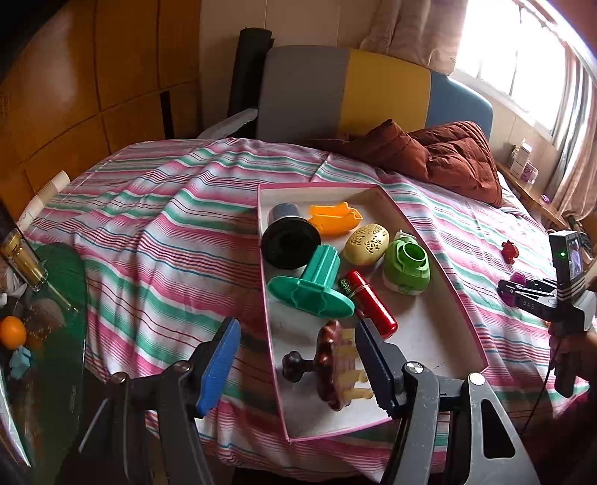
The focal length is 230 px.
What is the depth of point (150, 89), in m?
0.69
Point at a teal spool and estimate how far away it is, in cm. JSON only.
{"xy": [313, 283], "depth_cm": 18.4}
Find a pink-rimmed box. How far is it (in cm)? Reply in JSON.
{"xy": [466, 317], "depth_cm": 17.8}
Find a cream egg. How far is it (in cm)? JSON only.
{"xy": [367, 238], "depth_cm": 24.1}
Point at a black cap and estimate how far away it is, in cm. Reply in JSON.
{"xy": [291, 242], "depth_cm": 22.5}
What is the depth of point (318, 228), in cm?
27.2
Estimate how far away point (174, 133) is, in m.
0.98
